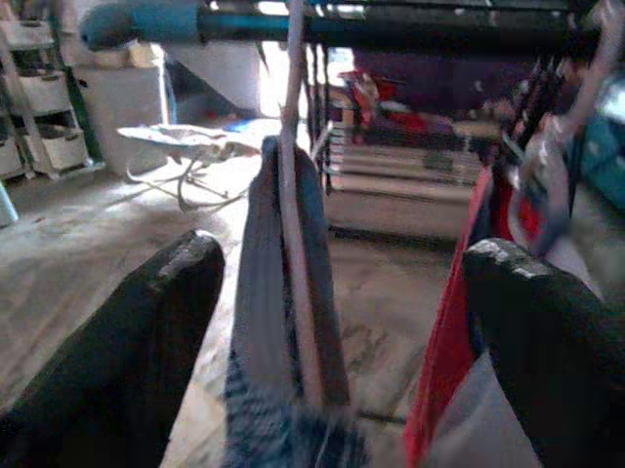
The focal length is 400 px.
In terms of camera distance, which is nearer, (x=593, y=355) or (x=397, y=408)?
(x=593, y=355)

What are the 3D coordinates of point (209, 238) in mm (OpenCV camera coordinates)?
(-26, 2, 98)

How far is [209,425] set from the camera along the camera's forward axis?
873 millimetres

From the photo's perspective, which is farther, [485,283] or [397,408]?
[397,408]

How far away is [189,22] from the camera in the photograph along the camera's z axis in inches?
9.29

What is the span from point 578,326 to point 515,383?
2.4 cm

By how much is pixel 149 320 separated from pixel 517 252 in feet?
0.253

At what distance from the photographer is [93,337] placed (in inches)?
2.38

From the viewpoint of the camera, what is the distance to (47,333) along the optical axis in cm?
105.7

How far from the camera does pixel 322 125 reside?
1.056 metres

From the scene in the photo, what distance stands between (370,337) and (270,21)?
95.3 cm

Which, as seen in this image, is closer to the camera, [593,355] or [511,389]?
[593,355]

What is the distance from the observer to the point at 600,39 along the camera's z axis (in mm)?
214

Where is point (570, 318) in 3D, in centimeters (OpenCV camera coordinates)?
(4.3, 1.5, 6.5)

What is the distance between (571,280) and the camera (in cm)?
7.3

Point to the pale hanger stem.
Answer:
[293,194]

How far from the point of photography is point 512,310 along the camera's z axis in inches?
3.16
